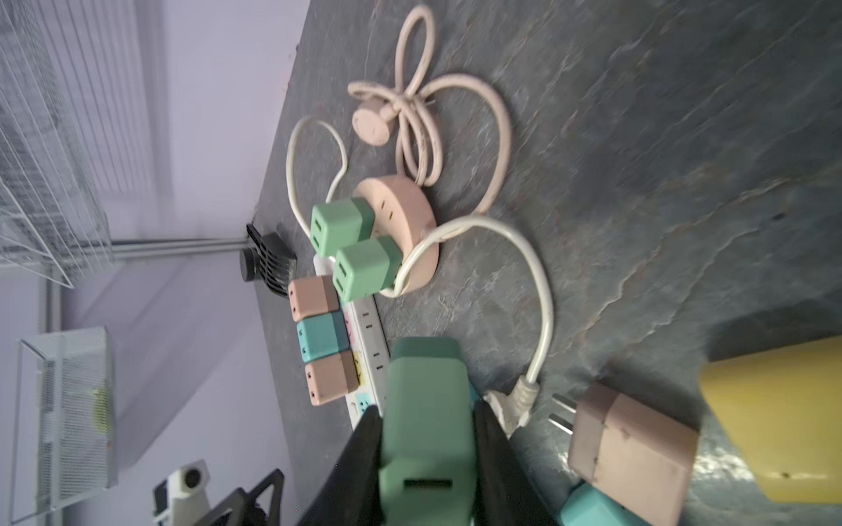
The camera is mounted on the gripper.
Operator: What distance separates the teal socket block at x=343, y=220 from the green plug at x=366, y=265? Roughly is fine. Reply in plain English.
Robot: 0.05 m or so.
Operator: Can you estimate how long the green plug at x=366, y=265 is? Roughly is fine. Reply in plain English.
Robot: Estimated 0.06 m.
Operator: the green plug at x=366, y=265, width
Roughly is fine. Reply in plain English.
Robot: Roughly 0.04 m.
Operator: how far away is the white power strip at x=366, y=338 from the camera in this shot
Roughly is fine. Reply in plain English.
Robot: I'd estimate 0.32 m.
